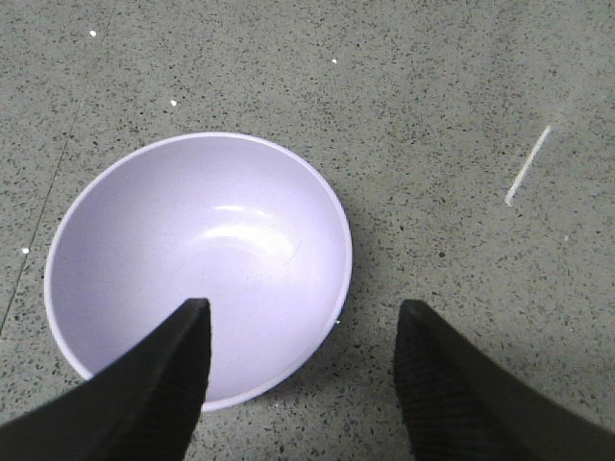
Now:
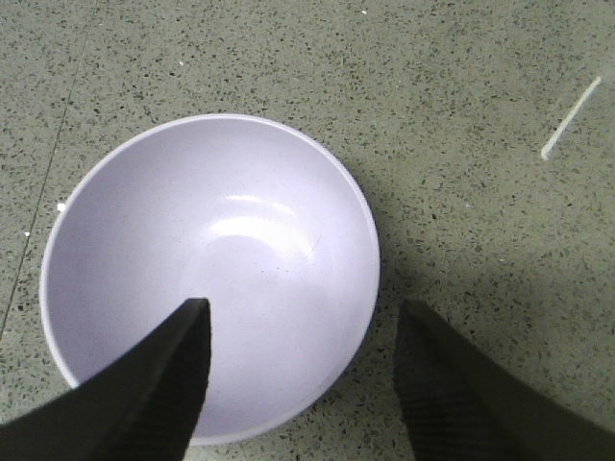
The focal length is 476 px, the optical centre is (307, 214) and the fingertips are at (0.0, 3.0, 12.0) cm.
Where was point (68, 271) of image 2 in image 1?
[70, 277]
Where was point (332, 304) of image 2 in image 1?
[311, 305]
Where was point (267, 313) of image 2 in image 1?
[252, 314]
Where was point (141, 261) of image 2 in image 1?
[136, 268]
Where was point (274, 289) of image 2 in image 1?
[258, 292]
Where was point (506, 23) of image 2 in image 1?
[457, 69]
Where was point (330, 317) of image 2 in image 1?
[308, 316]
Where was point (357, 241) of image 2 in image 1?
[334, 248]
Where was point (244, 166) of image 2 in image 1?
[232, 180]
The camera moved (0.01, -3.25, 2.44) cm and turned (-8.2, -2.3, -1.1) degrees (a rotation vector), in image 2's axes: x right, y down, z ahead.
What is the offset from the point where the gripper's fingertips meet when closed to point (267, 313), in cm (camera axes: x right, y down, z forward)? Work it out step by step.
Same point in image 1: (252, 314)
Lens distortion: small
Corrected for the turn = (252, 314) rotated by (8.2, 2.3, 1.1) degrees = (271, 243)
Parallax in y = 243 - 313 = -70 px
Pixels from centre = 243 - 214 = 29 px
Depth = (focal length * move down - pixels from centre * move ahead) / parallax = (476 * (-3.25) - 29 * 2.44) / (-70) = (-1547 - 70.76) / (-70) = -1617.76 / (-70) = 23.1 cm
Right of the camera = (x - centre x) * depth / focal length = (267 - 307) * 23.1 / 476 = -1.9 cm
Down from the camera = (y - centre y) * depth / focal length = (313 - 214) * 23.1 / 476 = 4.8 cm
From the fingertips = (right, down, depth) - fingertips = (-1.9, 4.8, 23.1) - (0.0, 3.0, 12.0) = (-1.9, 1.8, 11.1) cm
Would closing now pinch that exact spot? no
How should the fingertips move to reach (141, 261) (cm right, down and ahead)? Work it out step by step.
Same point in image 1: (136, 268)
Lens distortion: small
Corrected for the turn = (136, 268) rotated by (8.2, 2.3, 1.1) degrees = (158, 196)
Parallax in y = 196 - 261 = -65 px
Pixels from centre = 196 - 214 = -18 px
Depth = (focal length * move down - pixels from centre * move ahead) / parallax = (476 * (-3.25) - (-18) * 2.44) / (-65) = (-1547 - (-43.92)) / (-65) = -1503.08 / (-65) = 23.1 cm
Right of the camera = (x - centre x) * depth / focal length = (141 - 307) * 23.1 / 476 = -8.1 cm
Down from the camera = (y - centre y) * depth / focal length = (261 - 214) * 23.1 / 476 = 2.3 cm
From the fingertips = (right, down, depth) - fingertips = (-8.1, 2.3, 23.1) - (0.0, 3.0, 12.0) = (-8.1, -0.7, 11.1) cm
Would closing now pinch that exact spot? no
